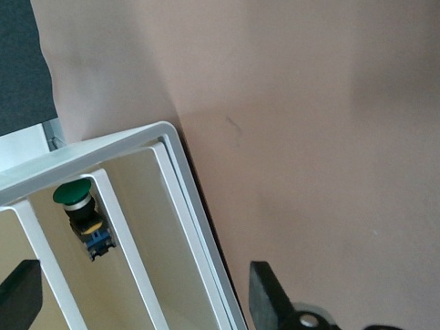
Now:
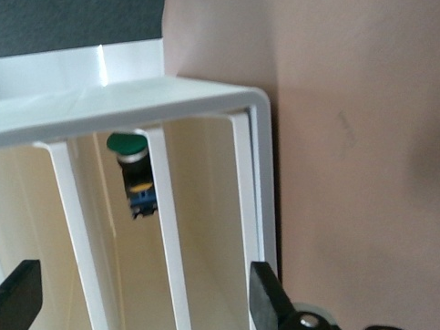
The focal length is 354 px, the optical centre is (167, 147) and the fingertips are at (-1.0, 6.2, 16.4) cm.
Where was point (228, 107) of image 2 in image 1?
[147, 139]
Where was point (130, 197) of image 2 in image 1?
[85, 241]
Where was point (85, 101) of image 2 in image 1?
[18, 173]
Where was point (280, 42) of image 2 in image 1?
[169, 84]
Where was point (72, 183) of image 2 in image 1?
[40, 233]
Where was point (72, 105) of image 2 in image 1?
[8, 176]
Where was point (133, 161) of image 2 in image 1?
[80, 207]
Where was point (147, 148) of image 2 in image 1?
[93, 189]
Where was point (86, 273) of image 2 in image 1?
[70, 313]
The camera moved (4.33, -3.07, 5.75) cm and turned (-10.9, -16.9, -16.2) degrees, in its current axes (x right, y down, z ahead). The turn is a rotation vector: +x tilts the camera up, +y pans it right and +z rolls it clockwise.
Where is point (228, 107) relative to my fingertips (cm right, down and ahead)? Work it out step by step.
Match in image 1: (147, 139)
Lens distortion: small
Without the rotation = (147, 139) rotated by (10.9, 16.9, 16.2) degrees = (266, 79)
Disparity in x = 266 - 228 = 38 px
Pixels from centre = 266 - 167 = 99 px
Depth = (focal length * move right - pixels from centre * move ahead) / disparity = (354 * 4.33 - 99 * 5.75) / 38 = (1532.82 - 569.25) / 38 = 963.57 / 38 = 25.4 cm
Right of the camera = (x - centre x) * depth / focal length = (228 - 167) * 25.4 / 354 = 4.4 cm
Down from the camera = (y - centre y) * depth / focal length = (107 - 147) * 25.4 / 354 = -2.9 cm
Offset = (right, down, depth) - fingertips = (4.4, -2.9, 25.4) - (-1.0, 6.2, 16.4) = (5.4, -9.1, 9.0) cm
Between the fingers? no
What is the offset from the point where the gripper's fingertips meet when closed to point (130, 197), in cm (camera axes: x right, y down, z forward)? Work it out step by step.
Match in image 1: (85, 241)
Lens distortion: small
Without the rotation = (85, 241) rotated by (10.9, 16.9, 16.2) degrees = (178, 160)
Disparity in x = 178 - 130 = 48 px
Pixels from centre = 178 - 167 = 11 px
Depth = (focal length * move right - pixels from centre * move ahead) / disparity = (354 * 4.33 - 11 * 5.75) / 48 = (1532.82 - 63.25) / 48 = 1469.57 / 48 = 30.6 cm
Right of the camera = (x - centre x) * depth / focal length = (130 - 167) * 30.6 / 354 = -3.2 cm
Down from the camera = (y - centre y) * depth / focal length = (197 - 147) * 30.6 / 354 = 4.3 cm
Offset = (right, down, depth) - fingertips = (-3.2, 4.3, 30.6) - (-1.0, 6.2, 16.4) = (-2.2, -1.9, 14.2) cm
Between the fingers? no
